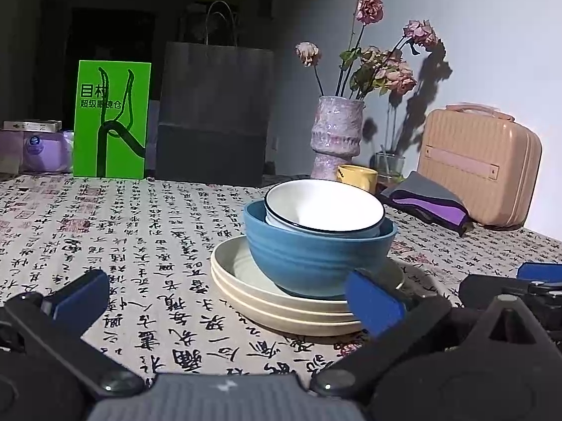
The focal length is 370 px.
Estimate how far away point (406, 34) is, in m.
0.854
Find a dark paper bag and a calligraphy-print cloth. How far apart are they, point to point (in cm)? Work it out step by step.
Dark paper bag: at (216, 114), depth ≈ 87.5 cm
Calligraphy-print cloth: at (82, 238), depth ≈ 48.6 cm
Gap across the image ≈ 29.6 cm
Depth gap = 87.5 − 48.6 = 38.9 cm
Distance = √(gap across the image² + depth gap²) = √(29.6² + 38.9²) = 48.9 cm
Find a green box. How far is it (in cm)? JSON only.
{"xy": [112, 119], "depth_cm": 84.1}
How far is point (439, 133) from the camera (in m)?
0.847
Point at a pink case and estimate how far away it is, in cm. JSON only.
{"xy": [480, 169], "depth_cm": 70.4}
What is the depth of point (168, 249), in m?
0.486
